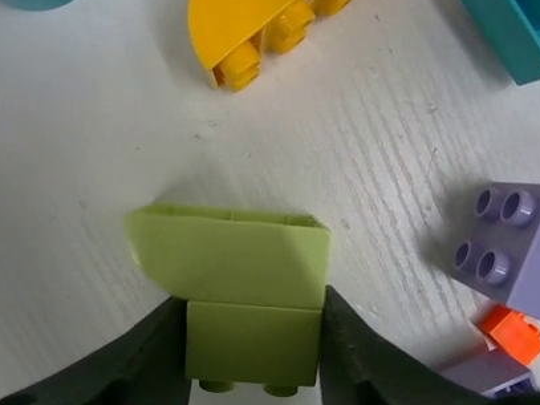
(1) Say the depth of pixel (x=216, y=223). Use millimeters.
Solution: 119 mm
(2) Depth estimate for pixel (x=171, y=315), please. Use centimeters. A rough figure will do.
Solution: 12 cm
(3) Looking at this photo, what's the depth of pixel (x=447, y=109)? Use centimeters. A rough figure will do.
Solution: 15 cm
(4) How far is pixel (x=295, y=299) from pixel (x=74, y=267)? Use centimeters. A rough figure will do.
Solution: 7 cm
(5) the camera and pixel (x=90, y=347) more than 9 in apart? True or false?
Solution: False
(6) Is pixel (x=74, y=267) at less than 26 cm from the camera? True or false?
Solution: True
